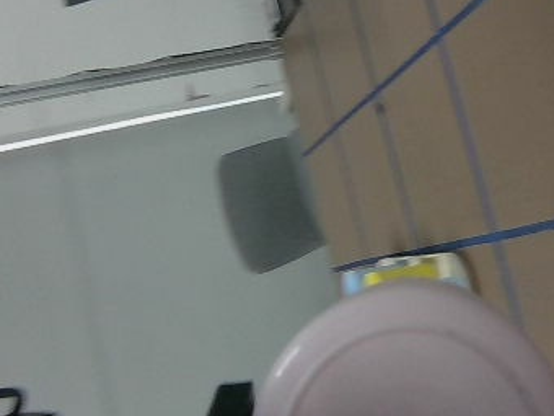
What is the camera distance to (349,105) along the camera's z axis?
1092 mm

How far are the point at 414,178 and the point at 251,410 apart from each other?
2.670 feet

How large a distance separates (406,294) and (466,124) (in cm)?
67.1

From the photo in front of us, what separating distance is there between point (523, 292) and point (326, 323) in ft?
2.147

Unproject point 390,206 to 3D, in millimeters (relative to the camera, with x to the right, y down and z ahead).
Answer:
(156, -2, 1032)

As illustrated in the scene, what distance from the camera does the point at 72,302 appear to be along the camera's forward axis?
7.378ft

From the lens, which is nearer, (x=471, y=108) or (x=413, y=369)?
(x=413, y=369)

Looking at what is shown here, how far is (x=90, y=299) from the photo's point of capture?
7.400ft

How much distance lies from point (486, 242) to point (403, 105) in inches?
8.52

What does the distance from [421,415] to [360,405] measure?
11 mm

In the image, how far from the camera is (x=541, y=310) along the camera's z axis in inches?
28.55

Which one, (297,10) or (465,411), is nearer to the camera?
(465,411)

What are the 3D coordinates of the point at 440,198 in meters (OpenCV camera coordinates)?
(0.194, -0.011, 0.881)

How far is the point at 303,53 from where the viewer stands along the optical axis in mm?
1241

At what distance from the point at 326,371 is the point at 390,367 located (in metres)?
0.011

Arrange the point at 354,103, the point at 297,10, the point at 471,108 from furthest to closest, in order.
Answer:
the point at 297,10 > the point at 354,103 > the point at 471,108

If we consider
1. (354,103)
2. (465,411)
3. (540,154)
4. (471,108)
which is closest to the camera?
(465,411)

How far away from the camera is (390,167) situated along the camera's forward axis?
100.1 cm

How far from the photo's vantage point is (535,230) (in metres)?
0.703

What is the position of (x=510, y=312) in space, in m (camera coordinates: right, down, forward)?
(0.245, 0.110, 0.783)

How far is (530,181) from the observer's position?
69.1 cm

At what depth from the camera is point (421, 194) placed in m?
0.930
